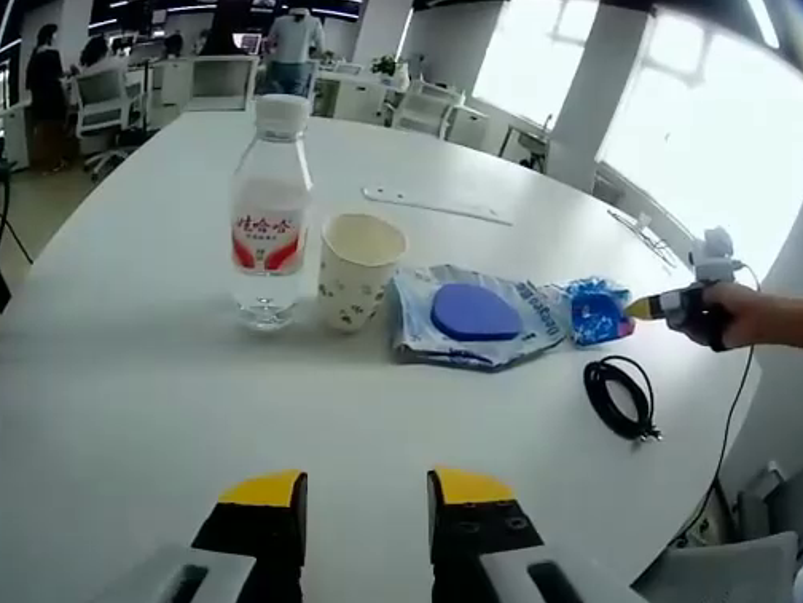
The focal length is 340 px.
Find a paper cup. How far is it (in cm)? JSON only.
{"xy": [364, 248], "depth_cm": 27.8}
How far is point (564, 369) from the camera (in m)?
0.319
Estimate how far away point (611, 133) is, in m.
1.999
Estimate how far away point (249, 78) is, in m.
1.473
